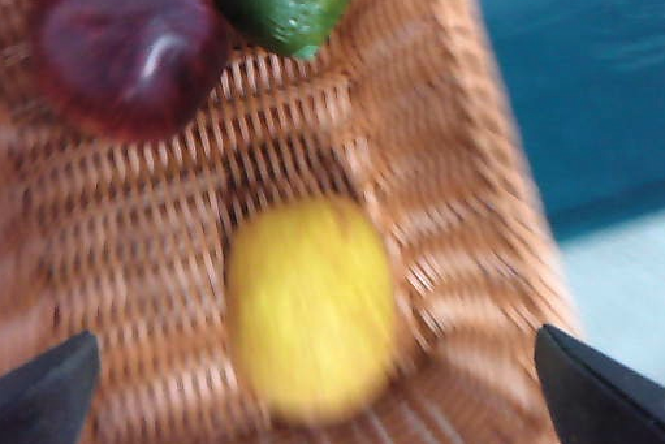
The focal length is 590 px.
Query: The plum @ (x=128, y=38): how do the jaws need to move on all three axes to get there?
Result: 0.055 m left / 0.056 m up / 0.066 m forward.
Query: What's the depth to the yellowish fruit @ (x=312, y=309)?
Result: 0.176 m.
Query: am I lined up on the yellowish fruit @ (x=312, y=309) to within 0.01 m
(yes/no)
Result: No.
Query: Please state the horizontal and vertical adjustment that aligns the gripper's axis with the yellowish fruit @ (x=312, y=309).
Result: 0.003 m left / 0.021 m down.
